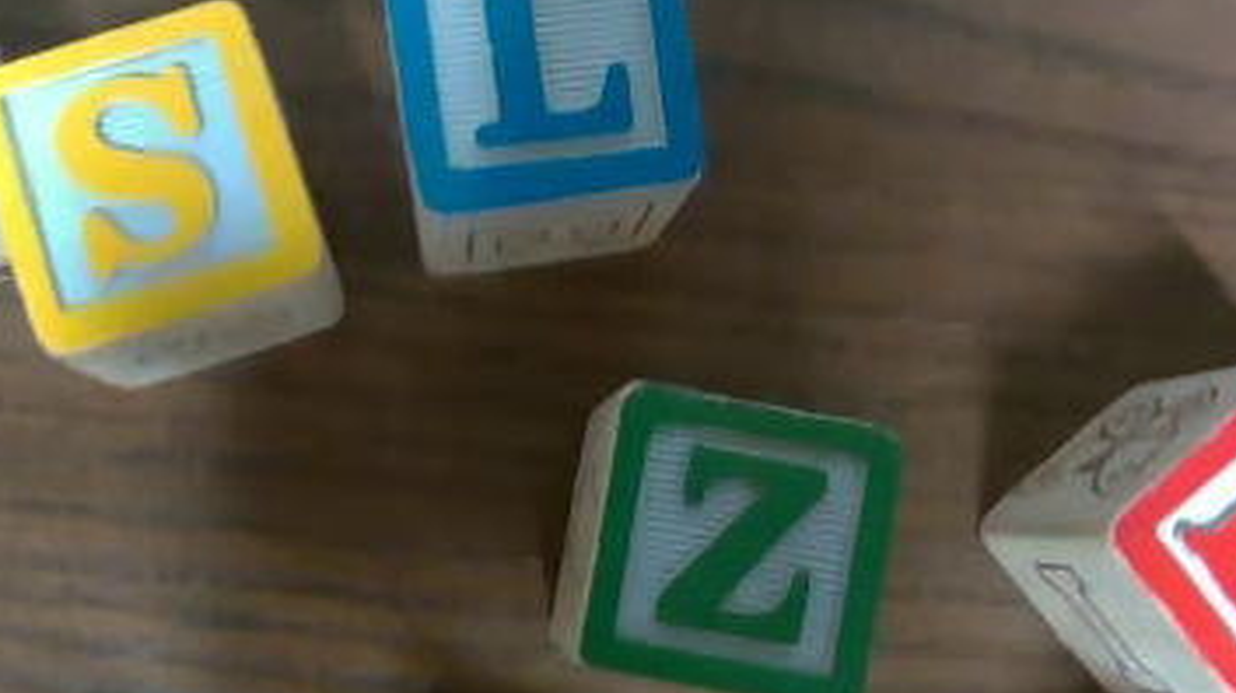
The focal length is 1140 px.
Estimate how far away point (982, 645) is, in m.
0.15
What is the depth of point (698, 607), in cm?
11.4
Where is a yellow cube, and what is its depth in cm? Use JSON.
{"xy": [134, 145], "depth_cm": 11.4}
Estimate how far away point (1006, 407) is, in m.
0.15
